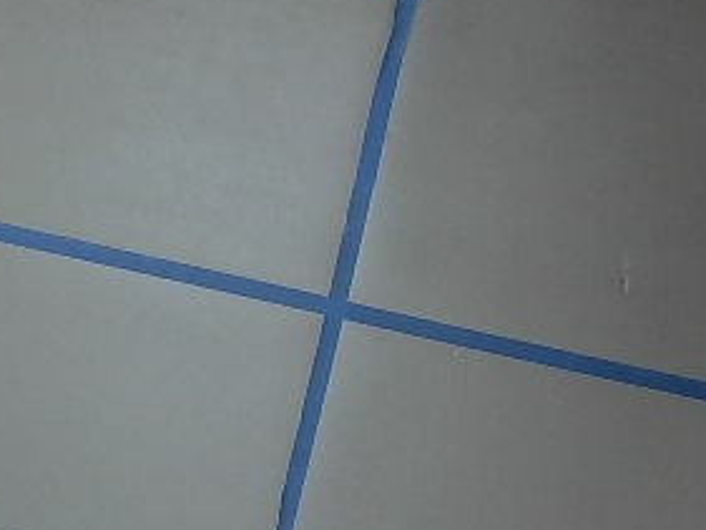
Q: quick q: point (164, 109) under 1 meter from the cam? Write 1 for yes and 0 for no.
A: 1
Q: What is the true 3D distance from point (18, 370) to point (124, 332)? A rough figure will do.
A: Just about 0.06 meters.
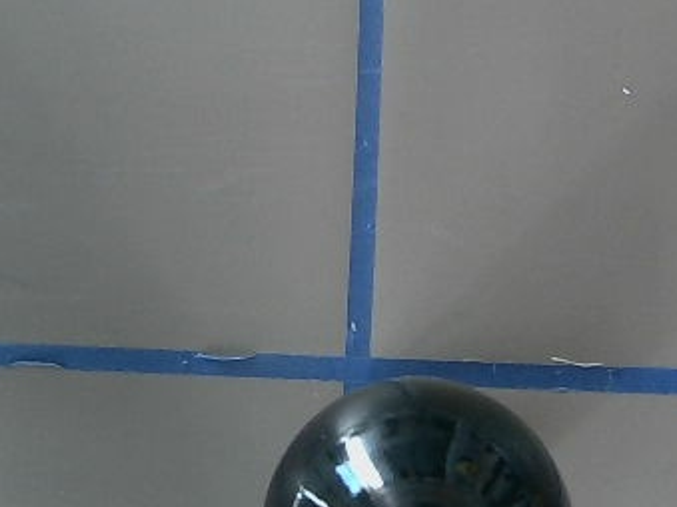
Q: quick q: point (268, 230) under 0.65 meters from the cam? Write 1 for yes and 0 for no.
A: 1
Q: What is the true 3D distance from point (114, 168) to point (570, 234)? A rough figure will do.
A: Just about 0.19 meters.
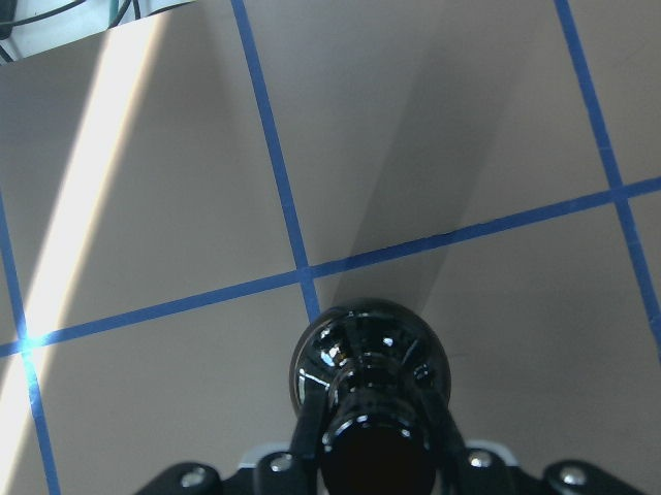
Q: quick q: point (329, 34) under 0.2 meters from the cam? Write 1 for yes and 0 for no.
A: 0
Q: What is the true 3D distance from point (254, 408) to point (588, 339)? A rough figure will do.
A: Just about 0.25 meters.
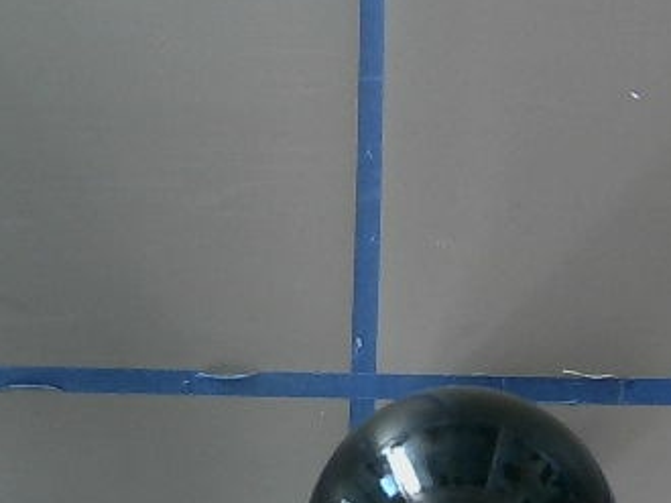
Q: quick q: point (423, 143) under 0.7 meters from the cam? Write 1 for yes and 0 for no.
A: 1
Q: What is the true 3D distance from point (645, 353) to point (17, 104)? A rough figure will do.
A: Just about 0.27 meters.
